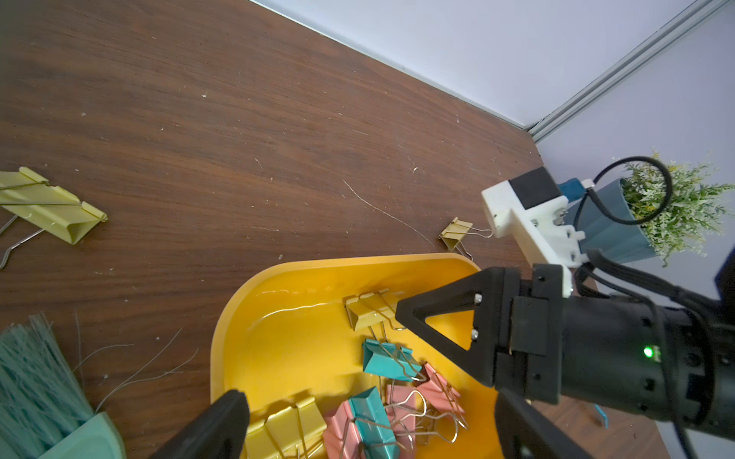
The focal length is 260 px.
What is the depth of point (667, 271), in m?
0.484
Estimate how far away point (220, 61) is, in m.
0.281
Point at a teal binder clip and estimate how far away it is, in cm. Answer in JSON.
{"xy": [389, 360], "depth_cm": 22.8}
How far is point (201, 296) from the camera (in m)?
0.195
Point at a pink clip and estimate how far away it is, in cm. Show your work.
Position in the image: (335, 419)
Endpoints: (323, 437), (356, 429)
Size in pixels = √((356 - 323)² + (437 - 429)²) = 34 px
Actual size ≈ 2.5 cm
Distance from the camera = focal length · actual size / size in pixels = 260 · 2.5 / 34 = 19.1 cm
